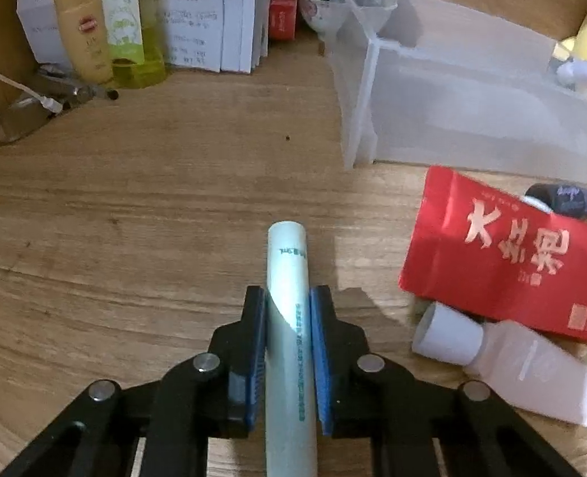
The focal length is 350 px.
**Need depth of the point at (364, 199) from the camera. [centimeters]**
About 18.2 centimeters

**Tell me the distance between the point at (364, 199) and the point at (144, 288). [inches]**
About 4.7 inches

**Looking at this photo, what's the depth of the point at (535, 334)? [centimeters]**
About 11.3 centimeters

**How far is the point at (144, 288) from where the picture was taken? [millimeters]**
About 140 millimeters

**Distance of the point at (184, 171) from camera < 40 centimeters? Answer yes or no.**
Yes

